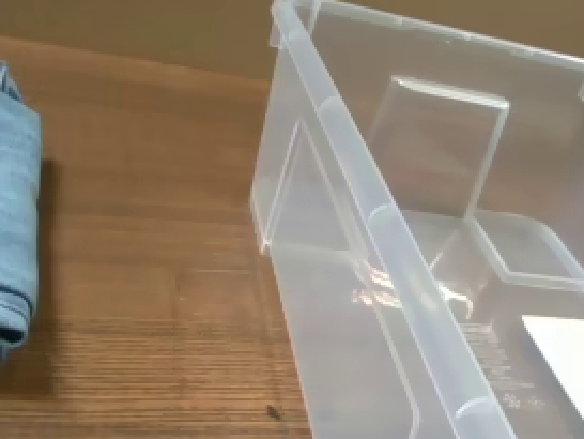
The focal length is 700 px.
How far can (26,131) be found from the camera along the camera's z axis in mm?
384

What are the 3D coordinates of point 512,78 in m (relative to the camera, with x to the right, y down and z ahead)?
(0.152, -0.098, 0.473)

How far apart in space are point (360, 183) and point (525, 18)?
47.3 cm

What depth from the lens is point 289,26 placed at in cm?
34.6

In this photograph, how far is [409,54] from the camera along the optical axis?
44.8cm

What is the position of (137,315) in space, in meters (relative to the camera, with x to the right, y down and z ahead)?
(-0.076, 0.047, 0.346)

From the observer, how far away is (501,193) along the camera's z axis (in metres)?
0.52

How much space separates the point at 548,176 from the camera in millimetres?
522

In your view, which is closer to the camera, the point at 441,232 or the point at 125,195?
the point at 125,195

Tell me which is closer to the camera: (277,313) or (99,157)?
(277,313)

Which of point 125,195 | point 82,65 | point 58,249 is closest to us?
point 58,249

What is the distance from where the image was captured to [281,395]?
331 mm

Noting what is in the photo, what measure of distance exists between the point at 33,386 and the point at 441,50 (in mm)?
316

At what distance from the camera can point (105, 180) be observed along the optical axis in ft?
1.41

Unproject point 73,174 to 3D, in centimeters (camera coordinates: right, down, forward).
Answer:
(-13.5, -2.8, 42.7)

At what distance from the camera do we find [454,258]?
18.43 inches

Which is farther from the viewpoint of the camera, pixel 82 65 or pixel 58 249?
pixel 82 65

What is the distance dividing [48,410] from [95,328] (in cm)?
5.1

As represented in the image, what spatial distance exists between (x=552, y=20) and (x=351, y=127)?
459 millimetres

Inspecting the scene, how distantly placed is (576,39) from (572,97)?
204 mm

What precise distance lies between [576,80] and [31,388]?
396 mm

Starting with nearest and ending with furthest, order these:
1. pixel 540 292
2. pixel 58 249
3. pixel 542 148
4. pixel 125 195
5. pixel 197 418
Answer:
pixel 197 418 → pixel 58 249 → pixel 125 195 → pixel 540 292 → pixel 542 148

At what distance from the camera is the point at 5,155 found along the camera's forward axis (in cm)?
35.8
